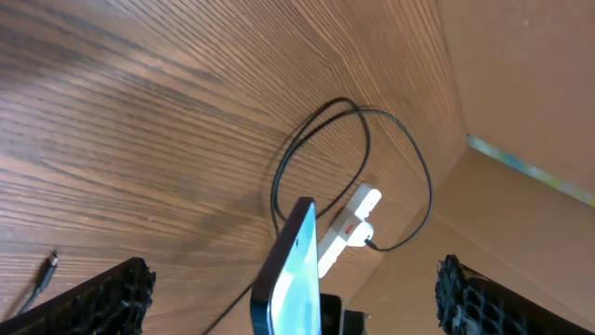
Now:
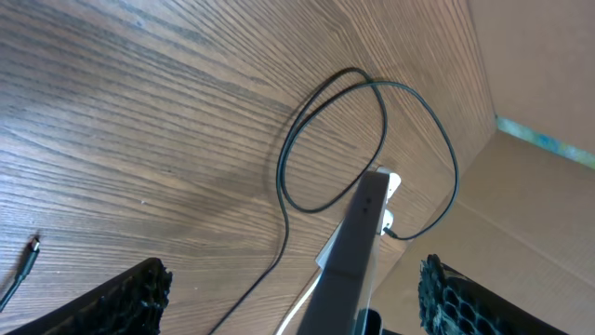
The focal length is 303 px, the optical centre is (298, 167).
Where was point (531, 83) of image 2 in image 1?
[498, 110]
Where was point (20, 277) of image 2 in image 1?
[38, 290]
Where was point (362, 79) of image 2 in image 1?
[349, 107]
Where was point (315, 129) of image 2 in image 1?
[306, 152]
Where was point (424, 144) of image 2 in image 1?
[403, 162]
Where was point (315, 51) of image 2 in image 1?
[310, 85]
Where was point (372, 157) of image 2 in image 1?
[356, 174]
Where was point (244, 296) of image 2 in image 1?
[234, 303]
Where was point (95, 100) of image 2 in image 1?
[117, 133]
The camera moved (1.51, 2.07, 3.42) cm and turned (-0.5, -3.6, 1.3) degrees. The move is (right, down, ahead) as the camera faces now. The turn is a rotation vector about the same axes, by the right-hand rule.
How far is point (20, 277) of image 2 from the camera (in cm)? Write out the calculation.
Match in image 1: (38, 290)
Lens distortion: small
With the camera's turn undone = (38, 290) rotated by (0.5, 3.6, -1.3) degrees = (73, 286)
Disparity in x = 73 − 20 = 53 px
Pixels from centre = 73 − 298 = -225 px
Depth = (focal length × move right − pixels from centre × move ahead) / disparity = (303 × 1.51 − (-225) × 3.42) / 53 = (457.53 − (-769.5)) / 53 = 1227.03 / 53 = 23.2 cm
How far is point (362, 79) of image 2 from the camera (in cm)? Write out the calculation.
Match in image 1: (349, 107)
Lens distortion: small
With the camera's turn undone = (349, 107) rotated by (0.5, 3.6, -1.3) degrees = (367, 102)
Disparity in y = 102 − 79 = 23 px
Pixels from centre = 102 − 167 = -65 px
Depth = (focal length × move down − pixels from centre × move ahead) / disparity = (303 × 2.07 − (-65) × 3.42) / 23 = (627.21 − (-222.3)) / 23 = 849.51 / 23 = 36.9 cm
